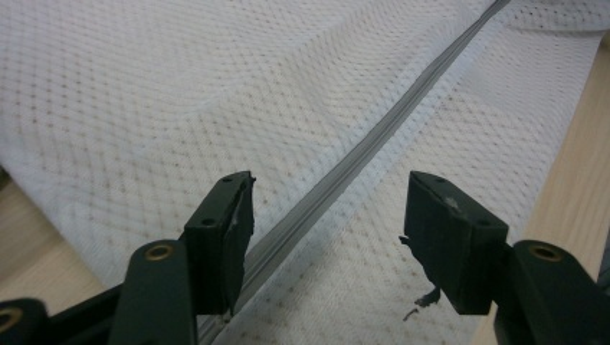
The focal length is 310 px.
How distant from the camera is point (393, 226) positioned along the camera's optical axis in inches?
5.67

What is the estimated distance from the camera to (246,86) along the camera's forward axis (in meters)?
0.174

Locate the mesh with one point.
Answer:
(180, 92)

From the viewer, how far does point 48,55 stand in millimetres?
168

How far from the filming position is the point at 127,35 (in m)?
0.185

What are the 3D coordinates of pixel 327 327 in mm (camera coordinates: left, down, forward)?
(-8, 58, 118)

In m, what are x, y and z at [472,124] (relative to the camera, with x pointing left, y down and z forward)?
(-0.099, -0.029, 0.184)

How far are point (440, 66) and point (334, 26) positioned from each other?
7.7 centimetres

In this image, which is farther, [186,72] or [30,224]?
[186,72]

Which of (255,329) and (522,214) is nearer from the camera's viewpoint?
(255,329)

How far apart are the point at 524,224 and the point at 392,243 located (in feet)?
0.238

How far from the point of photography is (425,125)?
0.589ft

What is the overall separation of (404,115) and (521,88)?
0.096m

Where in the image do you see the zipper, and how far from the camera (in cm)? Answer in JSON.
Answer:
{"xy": [381, 135], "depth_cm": 17.1}

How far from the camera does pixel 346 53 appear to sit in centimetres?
20.3

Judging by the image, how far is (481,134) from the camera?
0.595ft

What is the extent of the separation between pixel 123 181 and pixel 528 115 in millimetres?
234

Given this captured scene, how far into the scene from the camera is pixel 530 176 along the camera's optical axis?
0.172 metres
